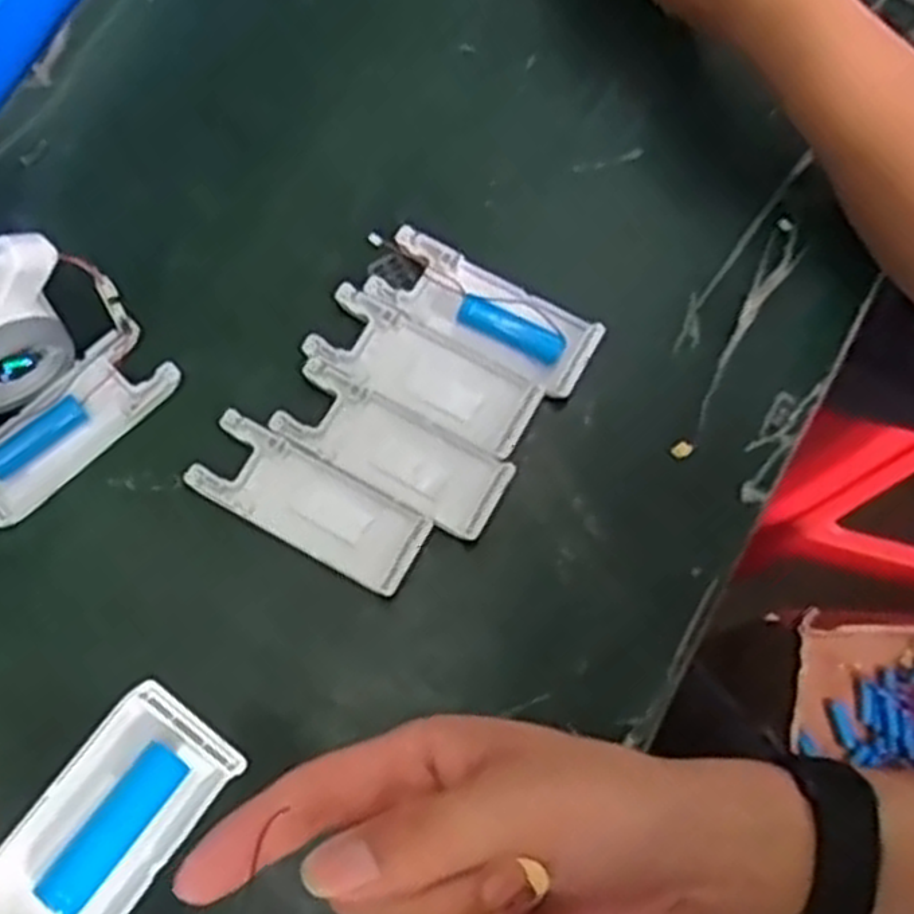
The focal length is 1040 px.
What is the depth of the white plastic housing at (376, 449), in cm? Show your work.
Endpoints: (279, 412), (486, 526)
Real span: about 10.5 cm
Apparent span = sqrt((486 - 279)^2 + (526 - 412)^2) = 236 px
Distance = focal length * real span / apparent span = 1040 * 10.5 / 236 = 46.3 cm
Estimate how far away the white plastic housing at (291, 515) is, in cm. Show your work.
Endpoints: (193, 464), (401, 582)
Real span: about 10.4 cm
Apparent span = sqrt((401 - 193)^2 + (582 - 464)^2) = 239 px
Distance = focal length * real span / apparent span = 1040 * 10.4 / 239 = 45.3 cm
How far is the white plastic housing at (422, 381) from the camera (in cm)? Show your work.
Endpoints: (307, 337), (513, 451)
Real span: about 10.6 cm
Apparent span = sqrt((513 - 307)^2 + (451 - 337)^2) = 235 px
Distance = focal length * real span / apparent span = 1040 * 10.6 / 235 = 46.9 cm
